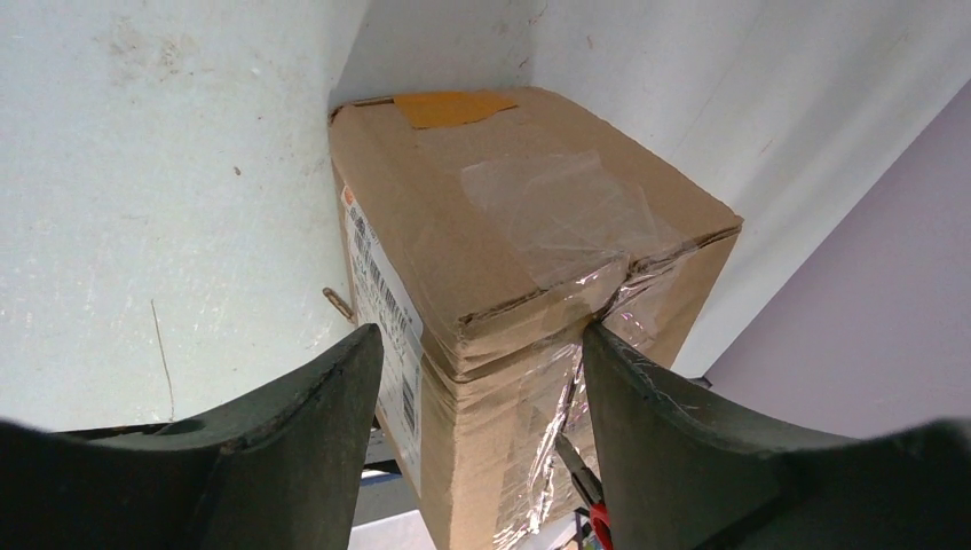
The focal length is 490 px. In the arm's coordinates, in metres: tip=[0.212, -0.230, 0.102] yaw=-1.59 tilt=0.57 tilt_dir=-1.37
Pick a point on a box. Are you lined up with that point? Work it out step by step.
Box: at (527, 229)
Where the gripper would land: (480, 334)
Error right in the image ≈ 0.017 m
Error up in the image ≈ 0.030 m
Image right, in the arm's axes = (cos(yaw), sin(yaw)) = (cos(-1.59), sin(-1.59)) = (-0.019, -1.000)
Image up, in the arm's axes = (-sin(yaw), cos(yaw)) = (1.000, -0.019)
Move = error right × image right + error up × image up = 0.017 × (-0.019, -1.000) + 0.030 × (1.000, -0.019) = (0.030, -0.018) m
New position = tip + move = (0.212, -0.230) + (0.030, -0.018) = (0.242, -0.248) m
Length of the move = √(0.030² + (-0.018)²) = 0.035 m
Lined up (within 0.02 m)? 0.035 ≥ 0.02, so no
